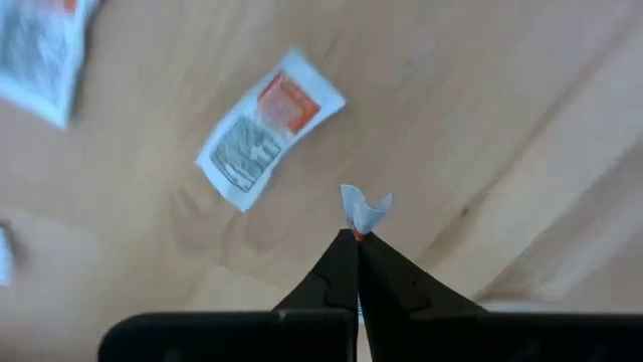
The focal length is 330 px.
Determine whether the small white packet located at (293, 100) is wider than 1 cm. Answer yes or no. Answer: Yes.
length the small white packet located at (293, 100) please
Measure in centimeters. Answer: 6.2 cm.
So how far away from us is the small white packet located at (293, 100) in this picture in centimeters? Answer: 12.3 cm.
